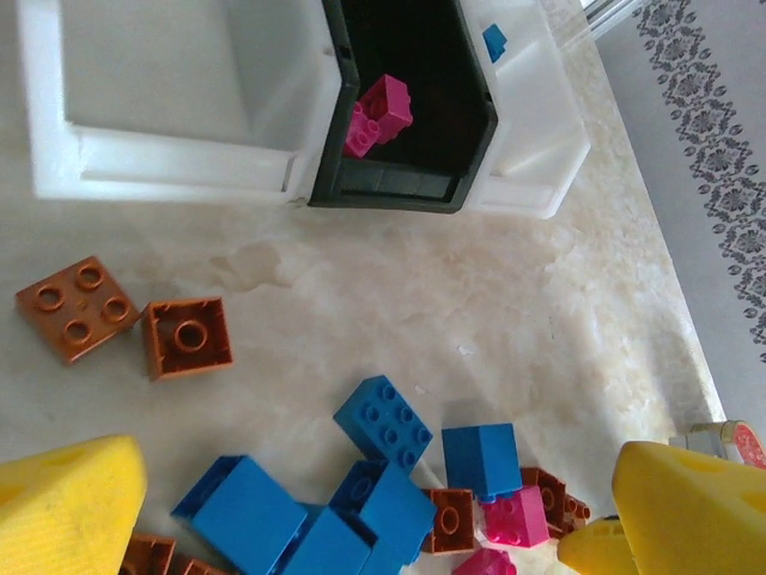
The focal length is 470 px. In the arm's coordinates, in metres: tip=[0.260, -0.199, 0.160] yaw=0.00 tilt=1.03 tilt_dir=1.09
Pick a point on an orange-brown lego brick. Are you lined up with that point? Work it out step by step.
Orange-brown lego brick: pixel (450, 536)
Going straight down, the gripper lands at: (167, 478)
Error right in the image ≈ 0.149 m
Error up in the image ≈ -0.027 m
Image right, in the arm's axes = (cos(yaw), sin(yaw)) = (cos(0.00), sin(0.00)) = (1.000, 0.000)
Image up, in the arm's axes = (-sin(yaw), cos(yaw)) = (0.000, 1.000)
Move = error right × image right + error up × image up = 0.149 × (1.000, 0.000) + (-0.027) × (0.000, 1.000) = (0.149, -0.027) m
Goal = tip + move = (0.260, -0.199) + (0.149, -0.027) = (0.409, -0.226) m
Length of the move = √(0.149² + (-0.027)²) = 0.151 m
Lined up (within 0.02 m)? 0.151 ≥ 0.02, so no
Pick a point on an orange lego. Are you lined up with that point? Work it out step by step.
Orange lego: pixel (78, 306)
Going straight down, the gripper lands at: (167, 478)
Error right in the image ≈ -0.050 m
Error up in the image ≈ 0.060 m
Image right, in the arm's axes = (cos(yaw), sin(yaw)) = (cos(0.00), sin(0.00)) = (1.000, 0.000)
Image up, in the arm's axes = (-sin(yaw), cos(yaw)) = (0.000, 1.000)
Move = error right × image right + error up × image up = -0.050 × (1.000, 0.000) + 0.060 × (0.000, 1.000) = (-0.050, 0.060) m
Goal = tip + move = (0.260, -0.199) + (-0.050, 0.060) = (0.210, -0.139) m
Length of the move = √((-0.050)² + 0.060²) = 0.078 m
Lined up (within 0.02 m)? 0.078 ≥ 0.02, so no
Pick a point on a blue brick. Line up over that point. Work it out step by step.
Blue brick: pixel (376, 418)
Going straight down, the gripper lands at: (167, 478)
Error right in the image ≈ 0.093 m
Error up in the image ≈ 0.031 m
Image right, in the arm's axes = (cos(yaw), sin(yaw)) = (cos(0.00), sin(0.00)) = (1.000, 0.000)
Image up, in the arm's axes = (-sin(yaw), cos(yaw)) = (0.000, 1.000)
Move = error right × image right + error up × image up = 0.093 × (1.000, 0.000) + 0.031 × (0.000, 1.000) = (0.093, 0.031) m
Goal = tip + move = (0.260, -0.199) + (0.093, 0.031) = (0.353, -0.168) m
Length of the move = √(0.093² + 0.031²) = 0.098 m
Lined up before the move (within 0.02 m)? 0.098 ≥ 0.02, so no
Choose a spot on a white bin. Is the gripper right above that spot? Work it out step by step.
White bin: pixel (184, 101)
Going straight down, the gripper lands at: (167, 478)
Error right in the image ≈ -0.027 m (measured in the arm's xy plane; from this camera angle, the point appears right of the landing spot)
Error up in the image ≈ 0.190 m
Image right, in the arm's axes = (cos(yaw), sin(yaw)) = (cos(0.00), sin(0.00)) = (1.000, 0.000)
Image up, in the arm's axes = (-sin(yaw), cos(yaw)) = (0.000, 1.000)
Move = error right × image right + error up × image up = -0.027 × (1.000, 0.000) + 0.190 × (0.000, 1.000) = (-0.027, 0.190) m
Goal = tip + move = (0.260, -0.199) + (-0.027, 0.190) = (0.233, -0.009) m
Length of the move = √((-0.027)² + 0.190²) = 0.192 m
Lined up (within 0.02 m)? 0.192 ≥ 0.02, so no
